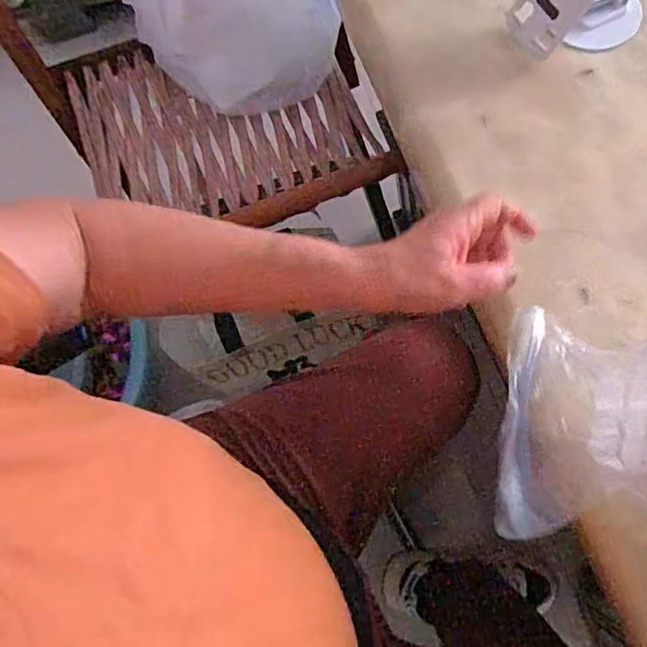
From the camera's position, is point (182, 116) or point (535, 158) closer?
point (535, 158)

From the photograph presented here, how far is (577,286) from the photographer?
0.416m

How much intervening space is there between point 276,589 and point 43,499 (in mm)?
142

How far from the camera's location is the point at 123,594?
26.1cm

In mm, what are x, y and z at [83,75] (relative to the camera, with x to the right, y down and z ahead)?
(-277, -298, 708)

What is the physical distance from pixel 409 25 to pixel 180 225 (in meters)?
0.351

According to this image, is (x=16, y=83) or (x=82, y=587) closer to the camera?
(x=82, y=587)

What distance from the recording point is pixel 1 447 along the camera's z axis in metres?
0.261

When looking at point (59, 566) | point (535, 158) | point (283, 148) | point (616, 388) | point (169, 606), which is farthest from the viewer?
point (283, 148)

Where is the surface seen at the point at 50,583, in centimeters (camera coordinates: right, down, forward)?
(-10.4, 10.3, 23.9)

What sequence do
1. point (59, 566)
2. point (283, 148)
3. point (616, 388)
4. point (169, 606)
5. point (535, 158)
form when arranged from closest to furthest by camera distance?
point (59, 566) → point (169, 606) → point (616, 388) → point (535, 158) → point (283, 148)

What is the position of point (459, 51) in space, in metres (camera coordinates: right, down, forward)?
(0.140, -0.273, 0.524)

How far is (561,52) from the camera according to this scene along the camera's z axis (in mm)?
483

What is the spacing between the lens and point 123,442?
0.313 meters

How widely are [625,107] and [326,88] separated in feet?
1.170

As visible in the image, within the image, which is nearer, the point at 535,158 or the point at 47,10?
the point at 535,158

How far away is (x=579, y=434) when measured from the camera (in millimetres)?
356

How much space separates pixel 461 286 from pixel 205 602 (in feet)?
0.741

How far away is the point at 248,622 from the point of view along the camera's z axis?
0.992ft

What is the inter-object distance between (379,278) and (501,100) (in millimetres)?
271

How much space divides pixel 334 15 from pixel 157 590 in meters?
0.618

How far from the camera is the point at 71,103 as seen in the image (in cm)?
71.4

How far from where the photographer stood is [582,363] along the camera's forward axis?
1.231ft
